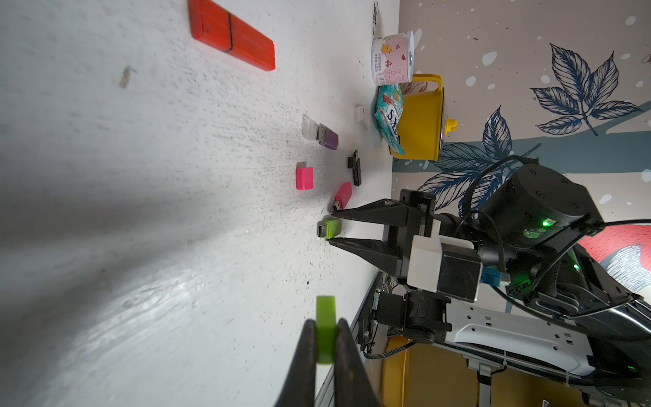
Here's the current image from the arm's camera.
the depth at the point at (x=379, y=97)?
17.2 inches

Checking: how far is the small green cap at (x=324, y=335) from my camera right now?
3.4 inches

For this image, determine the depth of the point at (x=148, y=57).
3.5 inches

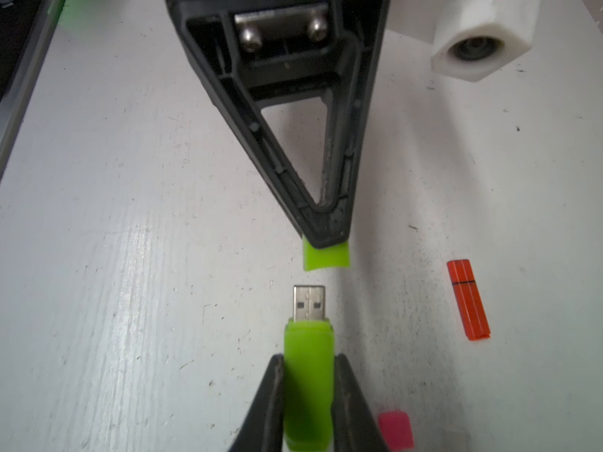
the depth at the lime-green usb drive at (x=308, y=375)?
3.5 inches

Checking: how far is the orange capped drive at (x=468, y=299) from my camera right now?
7.5 inches

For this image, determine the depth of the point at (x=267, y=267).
7.0 inches

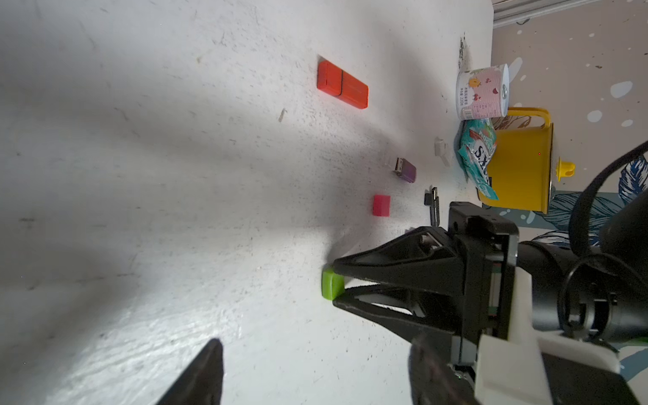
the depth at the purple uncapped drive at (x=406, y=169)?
11.5 inches

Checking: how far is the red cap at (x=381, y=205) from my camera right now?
9.8 inches

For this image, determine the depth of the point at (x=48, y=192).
3.3 inches

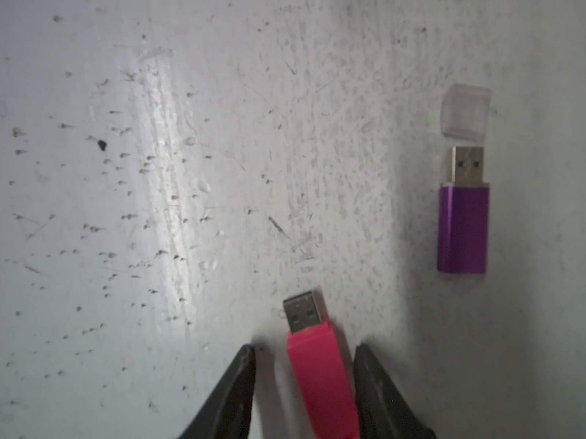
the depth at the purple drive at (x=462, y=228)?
3.5 inches

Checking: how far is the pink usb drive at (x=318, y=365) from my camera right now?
3.6 inches

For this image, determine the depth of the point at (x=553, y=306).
3.9 inches

